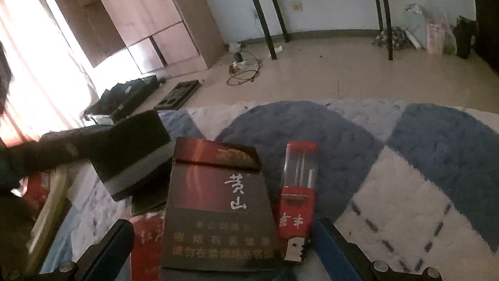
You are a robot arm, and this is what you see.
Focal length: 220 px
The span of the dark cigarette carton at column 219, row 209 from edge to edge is 7 cm.
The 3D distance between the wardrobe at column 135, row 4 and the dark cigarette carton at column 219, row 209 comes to 215 cm.
